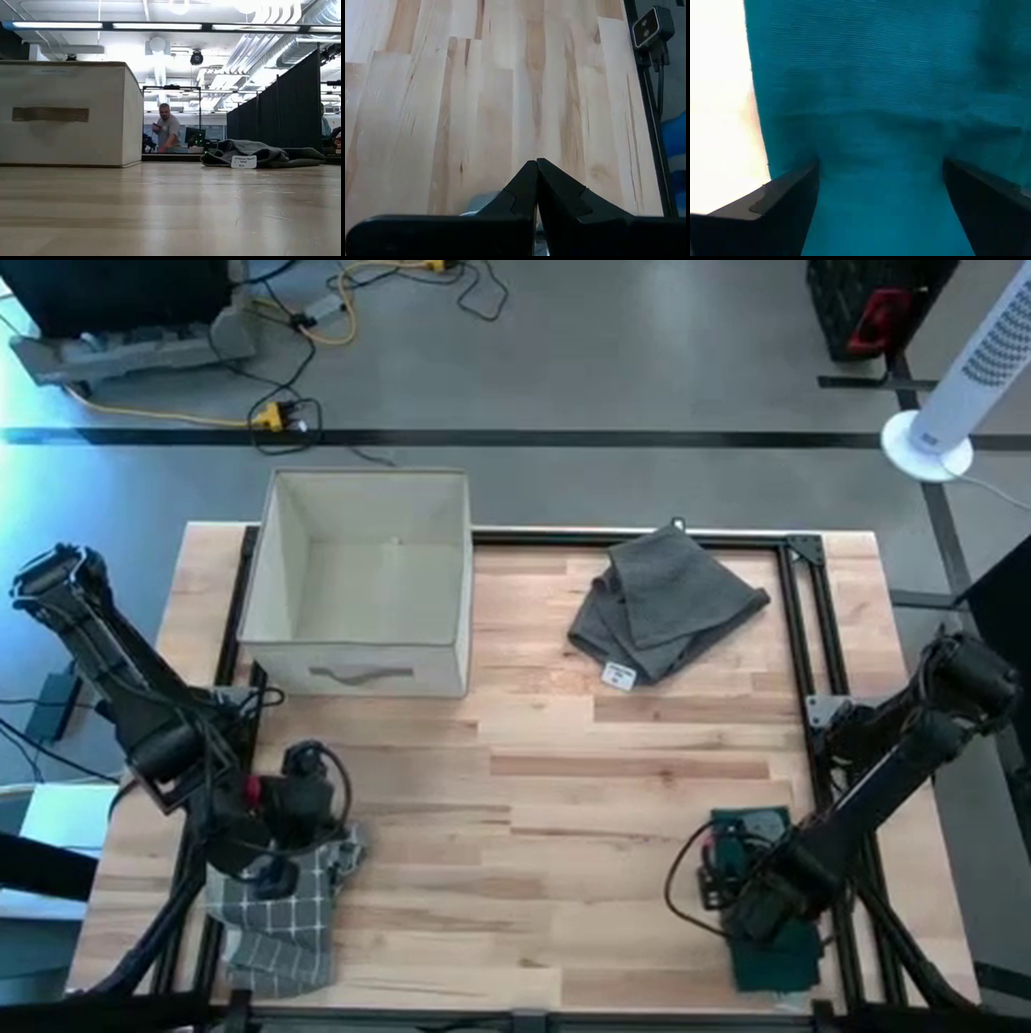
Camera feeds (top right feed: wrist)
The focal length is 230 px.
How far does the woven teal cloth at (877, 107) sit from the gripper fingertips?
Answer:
Close to 3 centimeters.
